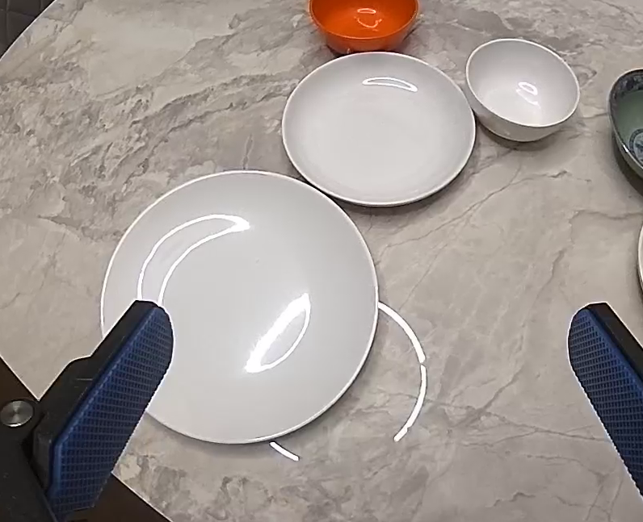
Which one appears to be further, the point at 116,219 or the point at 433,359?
the point at 116,219

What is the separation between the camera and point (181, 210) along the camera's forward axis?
16.42 inches

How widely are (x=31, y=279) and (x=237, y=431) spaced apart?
0.241 meters

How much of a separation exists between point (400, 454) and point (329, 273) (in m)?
0.150

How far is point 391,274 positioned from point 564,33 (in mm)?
362

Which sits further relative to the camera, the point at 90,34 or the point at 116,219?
the point at 90,34

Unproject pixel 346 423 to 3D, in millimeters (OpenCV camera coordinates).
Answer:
(16, 118, 345)

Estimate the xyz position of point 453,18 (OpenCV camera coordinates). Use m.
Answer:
(0.147, -0.272, 0.500)

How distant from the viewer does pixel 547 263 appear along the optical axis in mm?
377

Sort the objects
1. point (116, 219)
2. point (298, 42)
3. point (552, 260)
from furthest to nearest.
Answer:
point (298, 42) → point (116, 219) → point (552, 260)

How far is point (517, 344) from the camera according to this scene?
13.93 inches

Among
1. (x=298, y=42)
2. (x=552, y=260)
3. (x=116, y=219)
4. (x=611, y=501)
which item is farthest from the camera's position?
(x=298, y=42)

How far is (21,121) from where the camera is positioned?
1.609 ft

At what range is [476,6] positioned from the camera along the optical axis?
1.656 feet

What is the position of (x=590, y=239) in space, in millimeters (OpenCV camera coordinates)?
(227, -12, 381)

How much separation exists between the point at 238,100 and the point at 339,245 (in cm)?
19.1

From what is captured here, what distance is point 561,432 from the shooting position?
1.060 ft

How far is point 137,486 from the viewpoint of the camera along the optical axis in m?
0.337

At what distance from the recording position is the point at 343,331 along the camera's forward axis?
14.20 inches

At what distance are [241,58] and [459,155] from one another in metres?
0.256

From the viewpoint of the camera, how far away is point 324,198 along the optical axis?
15.98 inches

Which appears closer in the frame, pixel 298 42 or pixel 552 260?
pixel 552 260

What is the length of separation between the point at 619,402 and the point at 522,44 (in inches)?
16.68
